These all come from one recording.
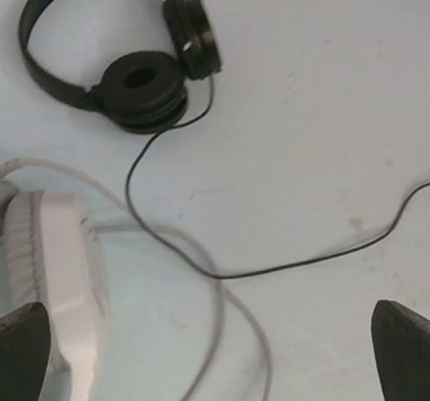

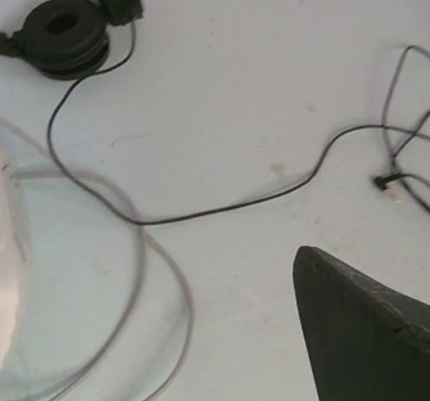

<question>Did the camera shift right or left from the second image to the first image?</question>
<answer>left</answer>
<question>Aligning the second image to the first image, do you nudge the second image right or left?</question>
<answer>right</answer>
